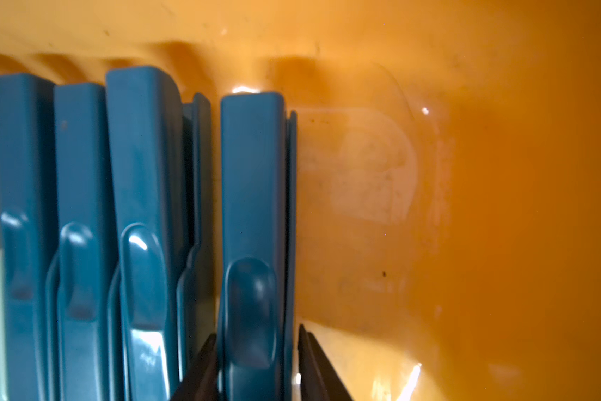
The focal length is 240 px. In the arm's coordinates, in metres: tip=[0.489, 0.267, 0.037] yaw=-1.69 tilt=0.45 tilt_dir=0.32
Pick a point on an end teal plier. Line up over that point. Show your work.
End teal plier: at (250, 205)
Spot straight below the gripper: (267, 346)
Offset right in the picture ≈ -0.003 m
Offset up in the picture ≈ 0.054 m
Picture right, in the arm's axes = (cos(yaw), sin(yaw)) = (cos(-1.69), sin(-1.69)) = (-0.119, -0.993)
Picture up, in the arm's axes = (-sin(yaw), cos(yaw)) = (0.993, -0.119)
Move = offset right · picture right + offset up · picture up = -0.003 · (-0.119, -0.993) + 0.054 · (0.993, -0.119) = (0.054, -0.003) m
Target = tip + move = (0.489, 0.267) + (0.054, -0.003) = (0.543, 0.264) m
Length of the move = √(0.054² + (-0.003)²) = 0.054 m
Lined up to begin with (within 0.02 m)? 0.054 ≥ 0.02, so no
